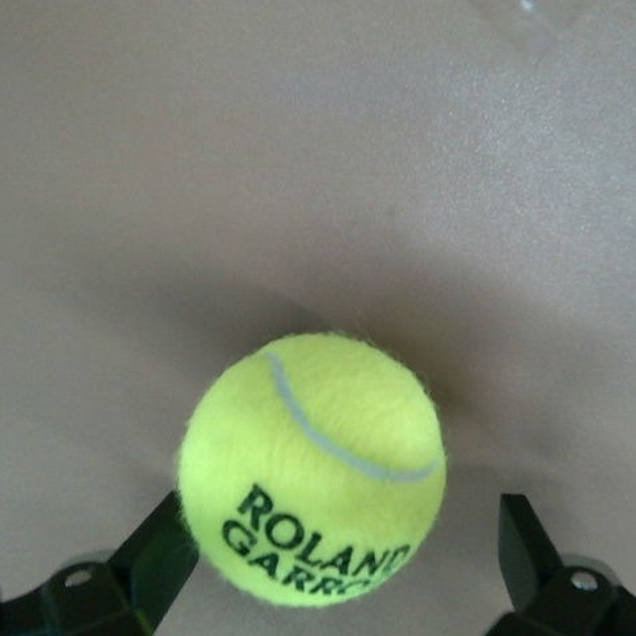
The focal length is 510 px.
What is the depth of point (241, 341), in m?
0.17
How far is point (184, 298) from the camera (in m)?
0.17
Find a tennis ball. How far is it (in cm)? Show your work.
Pixel: (312, 460)
Edge pixels: (235, 585), (387, 356)
Size in pixels = sqrt((387 - 235)^2 + (585 - 356)^2) = 275 px
Physical size ≈ 6.2 cm
Depth = focal length * physical size / size in pixels = 510 * 6.2 / 275 = 11.5 cm
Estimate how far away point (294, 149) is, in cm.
16.1
